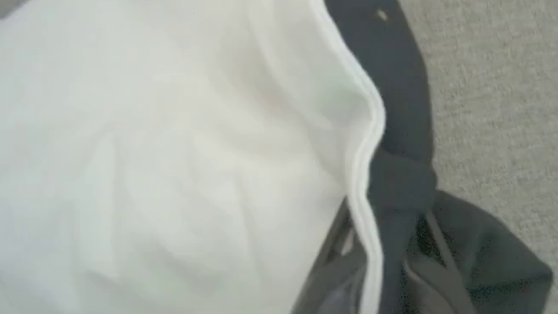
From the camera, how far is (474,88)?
0.138m

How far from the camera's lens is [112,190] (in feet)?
0.592

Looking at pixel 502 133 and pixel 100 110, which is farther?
pixel 100 110

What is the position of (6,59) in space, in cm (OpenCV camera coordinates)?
(-12.0, -4.3, 21.3)

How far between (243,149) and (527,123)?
0.337ft

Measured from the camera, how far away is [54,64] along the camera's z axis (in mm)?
205

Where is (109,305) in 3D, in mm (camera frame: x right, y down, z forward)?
(-59, 53, 164)

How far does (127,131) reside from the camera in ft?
0.622

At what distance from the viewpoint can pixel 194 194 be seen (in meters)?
0.165

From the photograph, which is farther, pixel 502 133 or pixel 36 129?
pixel 36 129

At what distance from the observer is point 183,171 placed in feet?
0.567

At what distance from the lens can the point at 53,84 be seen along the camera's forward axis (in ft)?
0.667

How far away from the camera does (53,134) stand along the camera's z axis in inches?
7.82

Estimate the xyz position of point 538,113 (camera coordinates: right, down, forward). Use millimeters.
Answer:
(88, -15, 129)

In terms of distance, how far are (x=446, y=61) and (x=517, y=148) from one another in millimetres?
41

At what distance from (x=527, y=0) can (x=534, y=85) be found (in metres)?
0.036

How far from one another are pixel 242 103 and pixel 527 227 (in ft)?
0.369

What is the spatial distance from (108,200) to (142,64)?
0.196ft

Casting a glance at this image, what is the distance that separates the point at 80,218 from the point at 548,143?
17.3 cm

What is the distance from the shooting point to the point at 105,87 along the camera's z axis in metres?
0.197
